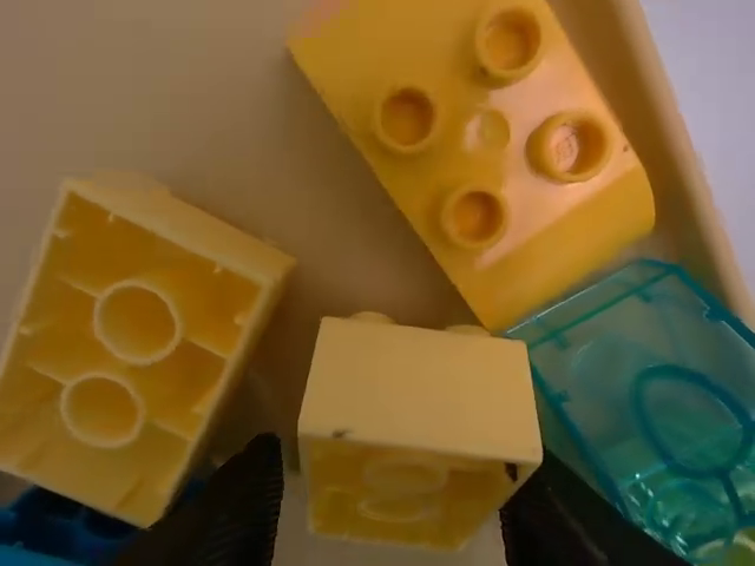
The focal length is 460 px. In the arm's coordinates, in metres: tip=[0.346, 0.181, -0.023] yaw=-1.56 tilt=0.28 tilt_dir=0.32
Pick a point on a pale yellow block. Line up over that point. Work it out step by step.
Pale yellow block: at (419, 395)
Going straight down, the gripper lands at: (389, 454)
Offset right in the image ≈ 0.006 m
Offset up in the image ≈ 0.025 m
Image right, in the arm's axes = (cos(yaw), sin(yaw)) = (cos(-1.56), sin(-1.56)) = (0.011, -1.000)
Image up, in the arm's axes = (-sin(yaw), cos(yaw)) = (1.000, 0.011)
Move = offset right · image right + offset up · image up = 0.006 · (0.011, -1.000) + 0.025 · (1.000, 0.011) = (0.025, -0.006) m
Target = tip + move = (0.346, 0.181) + (0.025, -0.006) = (0.371, 0.175) m
Length of the move = √(0.025² + (-0.006)²) = 0.026 m
Lined up before the move (within 0.02 m)? 0.026 ≥ 0.02, so no
